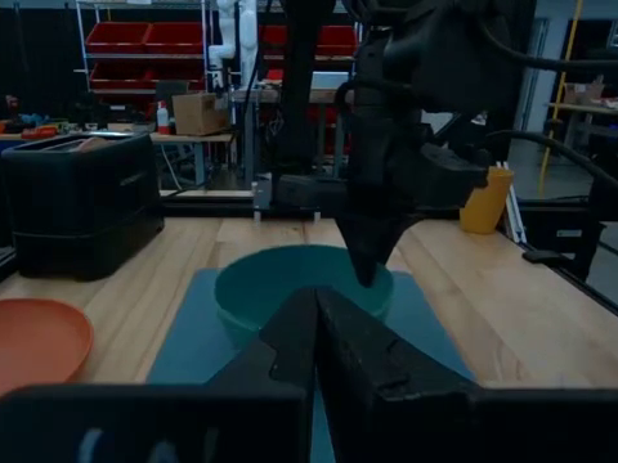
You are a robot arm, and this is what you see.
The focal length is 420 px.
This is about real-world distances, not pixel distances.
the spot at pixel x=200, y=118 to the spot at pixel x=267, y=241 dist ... 224.6 cm.
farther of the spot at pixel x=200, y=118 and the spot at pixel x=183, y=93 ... The spot at pixel x=183, y=93.
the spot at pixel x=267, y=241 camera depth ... 66.8 cm.
